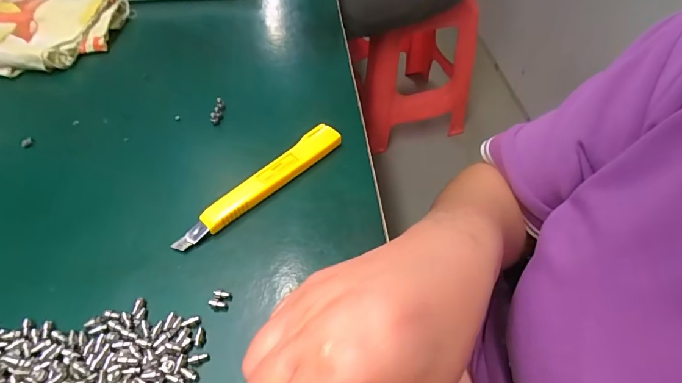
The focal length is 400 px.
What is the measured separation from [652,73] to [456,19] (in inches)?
37.92

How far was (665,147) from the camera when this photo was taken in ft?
0.649

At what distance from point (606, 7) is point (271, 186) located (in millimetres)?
1638

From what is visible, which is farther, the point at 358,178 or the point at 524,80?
the point at 524,80

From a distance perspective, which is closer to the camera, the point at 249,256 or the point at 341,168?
the point at 249,256

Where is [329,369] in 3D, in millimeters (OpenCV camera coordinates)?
(-4, 66, 149)

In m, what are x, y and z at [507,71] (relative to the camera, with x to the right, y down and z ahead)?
(0.568, -0.410, 1.368)

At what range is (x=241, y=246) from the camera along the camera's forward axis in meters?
0.253

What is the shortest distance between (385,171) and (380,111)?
0.267 meters

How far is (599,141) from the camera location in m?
0.234

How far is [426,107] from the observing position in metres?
1.235

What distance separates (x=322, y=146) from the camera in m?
0.293

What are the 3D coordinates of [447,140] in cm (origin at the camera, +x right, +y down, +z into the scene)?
(37.1, -17.8, 140.1)

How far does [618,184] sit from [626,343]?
0.083m

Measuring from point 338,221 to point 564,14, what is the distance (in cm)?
142.9

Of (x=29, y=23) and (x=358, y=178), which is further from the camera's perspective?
(x=29, y=23)

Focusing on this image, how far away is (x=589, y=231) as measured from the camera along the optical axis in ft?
0.724

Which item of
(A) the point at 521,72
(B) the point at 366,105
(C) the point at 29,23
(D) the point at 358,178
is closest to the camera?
(D) the point at 358,178

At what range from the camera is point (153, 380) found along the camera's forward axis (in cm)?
20.3

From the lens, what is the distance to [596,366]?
195 millimetres

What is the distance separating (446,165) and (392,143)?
0.287 meters

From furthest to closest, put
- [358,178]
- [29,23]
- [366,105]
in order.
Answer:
[366,105], [29,23], [358,178]

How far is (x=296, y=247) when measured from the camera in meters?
0.249
